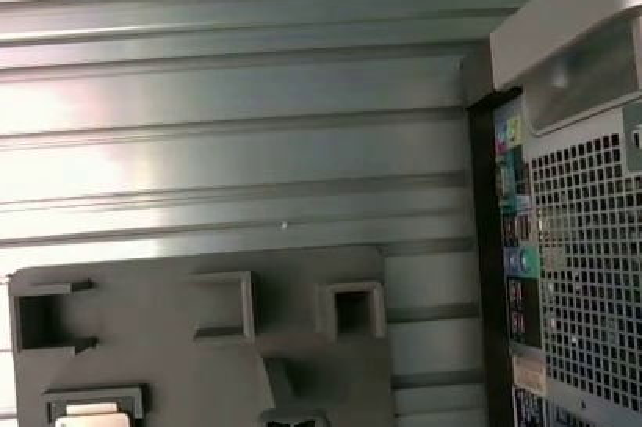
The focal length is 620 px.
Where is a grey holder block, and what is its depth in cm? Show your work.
Location: (348, 307)
Edge pixels: (317, 313), (384, 308)
Span in the image = √((384 − 317)² + (313 − 308)²) = 67 px
Physical span ≈ 3.6 cm
Depth = focal length × physical span ÷ span in the image = 620 × 3.6 ÷ 67 = 33.3 cm
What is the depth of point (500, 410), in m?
0.353
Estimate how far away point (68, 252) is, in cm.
36.5
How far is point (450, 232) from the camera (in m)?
0.370
